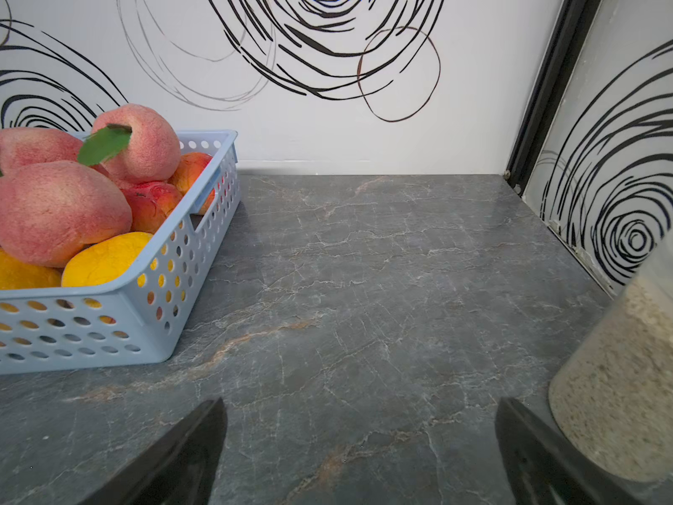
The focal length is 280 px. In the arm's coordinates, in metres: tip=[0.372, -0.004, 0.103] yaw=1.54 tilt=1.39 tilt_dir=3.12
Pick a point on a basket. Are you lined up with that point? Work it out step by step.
Basket: at (74, 333)
Going straight down, the gripper lands at: (364, 503)
Error right in the picture ≈ -0.181 m
Error up in the picture ≈ 0.064 m
Picture right, in the arm's axes = (cos(yaw), sin(yaw)) = (cos(1.54), sin(1.54)) = (0.031, 1.000)
Picture up, in the arm's axes = (-sin(yaw), cos(yaw)) = (-1.000, 0.031)
Move = error right × picture right + error up × picture up = -0.181 × (0.031, 1.000) + 0.064 × (-1.000, 0.031) = (-0.070, -0.179) m
Goal = tip + move = (0.372, -0.004) + (-0.070, -0.179) = (0.302, -0.183) m
Length of the move = √((-0.070)² + (-0.179)²) = 0.192 m
Lined up (within 0.02 m)? 0.192 ≥ 0.02, so no
